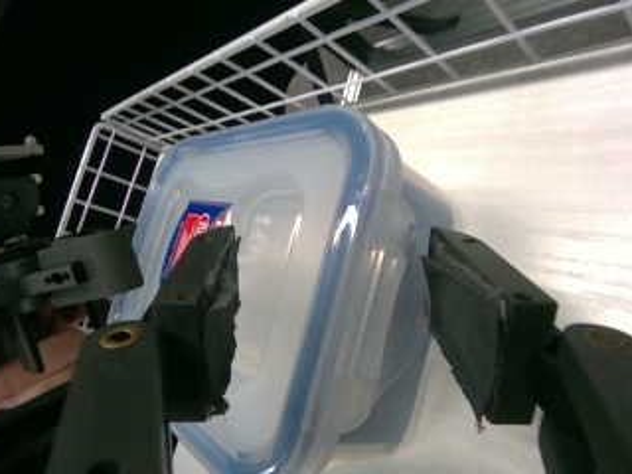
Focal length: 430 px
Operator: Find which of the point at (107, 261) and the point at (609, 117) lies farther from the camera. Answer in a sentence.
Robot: Comparing how far the point at (107, 261) and the point at (609, 117) are from the camera, the farther is the point at (609, 117).
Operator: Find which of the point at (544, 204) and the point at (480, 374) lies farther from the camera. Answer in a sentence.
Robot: Comparing how far the point at (544, 204) and the point at (480, 374) are from the camera, the farther is the point at (544, 204).
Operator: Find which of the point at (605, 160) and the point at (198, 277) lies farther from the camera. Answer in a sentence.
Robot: Comparing how far the point at (605, 160) and the point at (198, 277) are from the camera, the farther is the point at (605, 160).
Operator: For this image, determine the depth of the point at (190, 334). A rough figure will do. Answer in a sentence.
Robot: Along the camera's viewing axis, the point at (190, 334) is 7 centimeters out.
